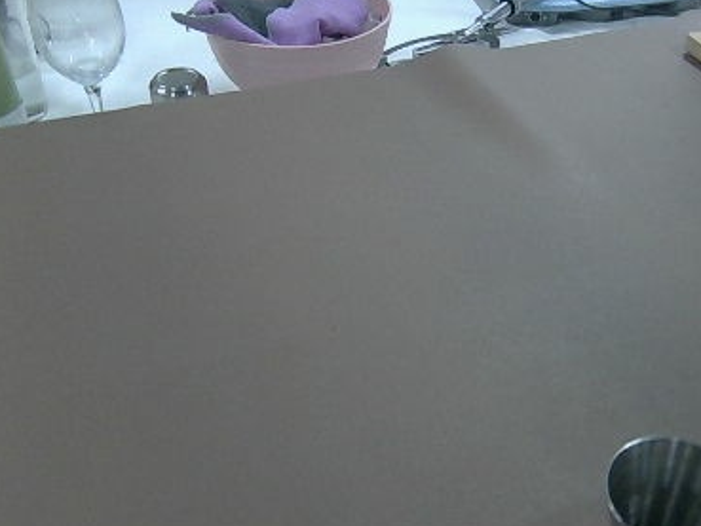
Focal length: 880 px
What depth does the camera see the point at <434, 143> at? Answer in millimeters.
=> Looks like 684 millimeters.
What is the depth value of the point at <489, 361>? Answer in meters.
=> 0.492 meters from the camera.
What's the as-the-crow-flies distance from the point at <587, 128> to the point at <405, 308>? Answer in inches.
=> They're about 10.5 inches apart.
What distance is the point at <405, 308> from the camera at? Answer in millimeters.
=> 530 millimeters, roughly.
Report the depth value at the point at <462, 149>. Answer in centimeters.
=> Roughly 67.7 centimeters from the viewpoint.
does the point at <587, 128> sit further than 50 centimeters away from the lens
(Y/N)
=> Y
